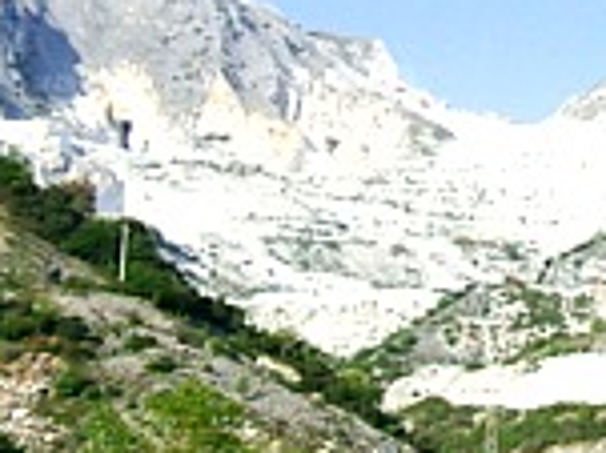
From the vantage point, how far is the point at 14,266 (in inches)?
2265

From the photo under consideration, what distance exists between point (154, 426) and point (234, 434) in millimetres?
2171

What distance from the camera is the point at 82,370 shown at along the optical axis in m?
48.1

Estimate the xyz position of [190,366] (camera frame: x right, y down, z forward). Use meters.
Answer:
(-2.53, 3.22, 49.36)

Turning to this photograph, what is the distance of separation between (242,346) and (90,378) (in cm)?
1360

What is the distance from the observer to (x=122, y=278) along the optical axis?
63.2 meters

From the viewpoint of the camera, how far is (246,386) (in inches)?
1964

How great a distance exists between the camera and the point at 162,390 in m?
45.6

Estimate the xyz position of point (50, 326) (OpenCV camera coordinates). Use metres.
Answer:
(-5.73, 2.32, 50.15)

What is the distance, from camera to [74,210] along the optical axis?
74.0 m

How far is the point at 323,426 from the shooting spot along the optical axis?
49.4 meters

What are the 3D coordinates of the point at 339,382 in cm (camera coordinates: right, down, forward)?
(110, 474, 6470)

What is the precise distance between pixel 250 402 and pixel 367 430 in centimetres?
551

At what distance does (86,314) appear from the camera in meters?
52.6

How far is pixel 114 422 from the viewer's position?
4022 cm
